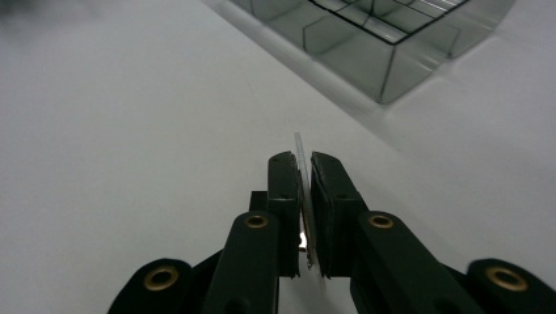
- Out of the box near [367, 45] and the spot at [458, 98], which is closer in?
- The box near [367, 45]
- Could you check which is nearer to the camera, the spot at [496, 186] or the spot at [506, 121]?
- The spot at [496, 186]
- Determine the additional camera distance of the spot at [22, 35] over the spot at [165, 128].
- 7.6 cm
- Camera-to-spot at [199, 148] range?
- 15.8 cm
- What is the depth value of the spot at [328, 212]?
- 7.6 cm
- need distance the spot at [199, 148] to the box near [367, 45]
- 10.1 cm
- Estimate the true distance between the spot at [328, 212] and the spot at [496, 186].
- 10.3 cm
